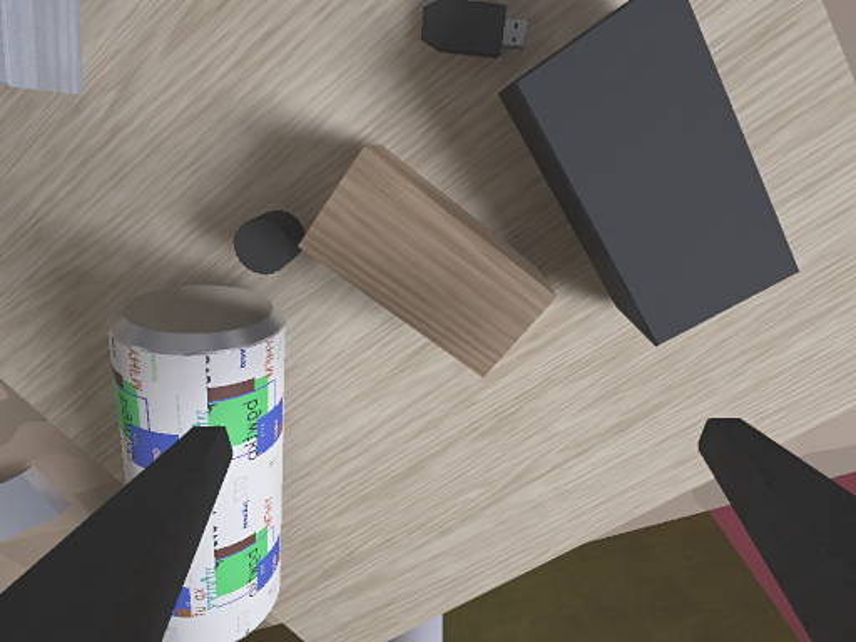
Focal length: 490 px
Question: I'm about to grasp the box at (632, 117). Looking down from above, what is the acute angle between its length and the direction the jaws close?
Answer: 57°

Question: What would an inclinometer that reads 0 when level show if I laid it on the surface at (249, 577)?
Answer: 54°

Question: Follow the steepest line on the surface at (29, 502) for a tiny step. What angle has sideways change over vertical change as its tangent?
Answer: 90°

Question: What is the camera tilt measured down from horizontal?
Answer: 69°

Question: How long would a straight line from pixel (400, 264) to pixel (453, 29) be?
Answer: 74 millimeters

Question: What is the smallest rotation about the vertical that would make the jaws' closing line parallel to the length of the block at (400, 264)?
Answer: 38°

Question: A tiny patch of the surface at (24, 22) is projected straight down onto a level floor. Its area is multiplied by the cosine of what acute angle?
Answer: 90°

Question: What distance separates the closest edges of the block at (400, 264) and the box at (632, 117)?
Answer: 18 millimeters

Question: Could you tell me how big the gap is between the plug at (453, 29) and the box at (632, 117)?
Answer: 6 millimeters

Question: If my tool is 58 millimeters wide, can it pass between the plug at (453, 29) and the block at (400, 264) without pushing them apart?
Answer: no

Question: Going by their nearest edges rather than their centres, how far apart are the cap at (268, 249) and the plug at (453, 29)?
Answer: 72 millimeters

